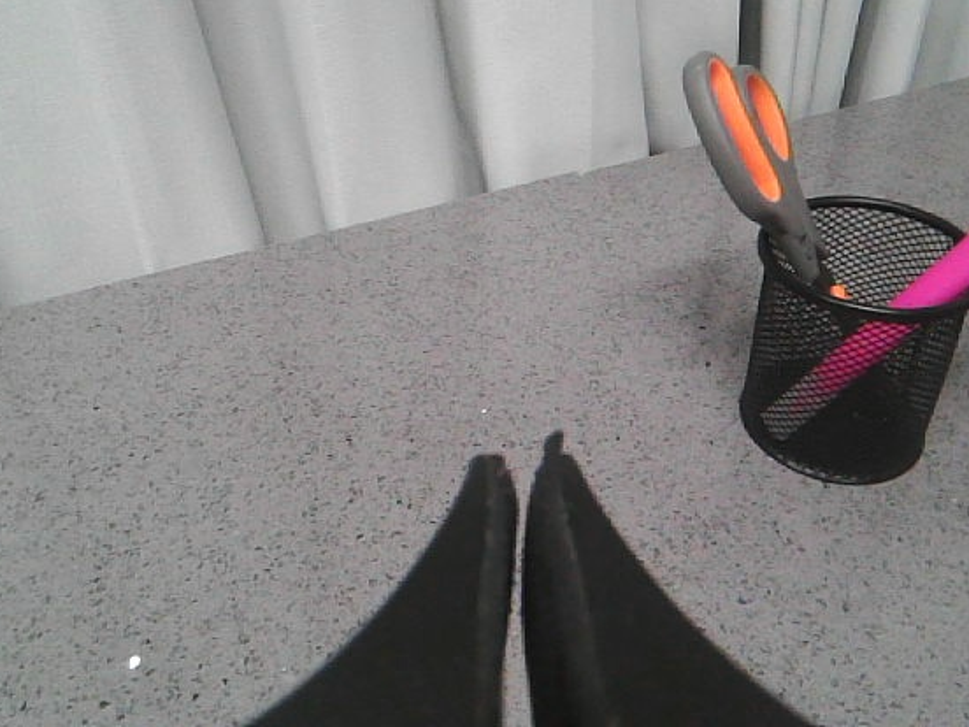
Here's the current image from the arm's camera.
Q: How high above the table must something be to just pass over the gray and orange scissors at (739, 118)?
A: about 16.2 centimetres
